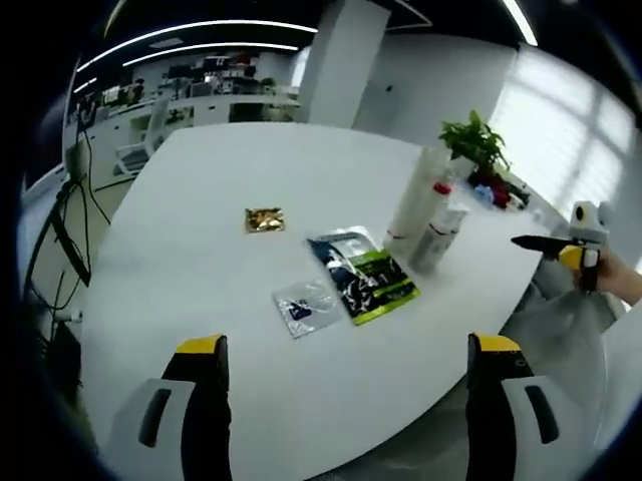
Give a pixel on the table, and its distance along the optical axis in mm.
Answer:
(251, 160), 493 mm

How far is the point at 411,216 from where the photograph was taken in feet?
0.994

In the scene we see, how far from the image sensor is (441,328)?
25.6 cm

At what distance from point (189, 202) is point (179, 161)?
0.254 meters

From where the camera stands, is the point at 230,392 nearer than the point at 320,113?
Yes

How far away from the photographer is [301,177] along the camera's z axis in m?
0.475

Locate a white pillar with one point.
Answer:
(336, 60)

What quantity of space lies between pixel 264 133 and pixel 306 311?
2.495ft

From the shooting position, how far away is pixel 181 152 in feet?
1.538

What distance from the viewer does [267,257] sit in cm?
27.6

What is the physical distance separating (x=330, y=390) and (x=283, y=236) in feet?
0.731

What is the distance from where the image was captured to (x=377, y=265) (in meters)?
0.313

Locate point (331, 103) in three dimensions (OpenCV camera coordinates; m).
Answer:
(-0.130, -1.888, 2.333)

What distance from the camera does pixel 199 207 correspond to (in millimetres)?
312

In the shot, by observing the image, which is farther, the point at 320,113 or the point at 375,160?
the point at 320,113

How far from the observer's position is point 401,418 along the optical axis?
0.517ft

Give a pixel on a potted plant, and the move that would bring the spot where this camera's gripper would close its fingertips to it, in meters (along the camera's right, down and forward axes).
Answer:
[473, 143], offset (0.663, -0.566, 0.692)

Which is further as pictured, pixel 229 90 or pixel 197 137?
pixel 229 90

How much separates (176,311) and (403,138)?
10.361 feet

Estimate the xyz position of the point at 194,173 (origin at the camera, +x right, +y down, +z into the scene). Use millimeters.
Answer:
(-349, -174, 393)
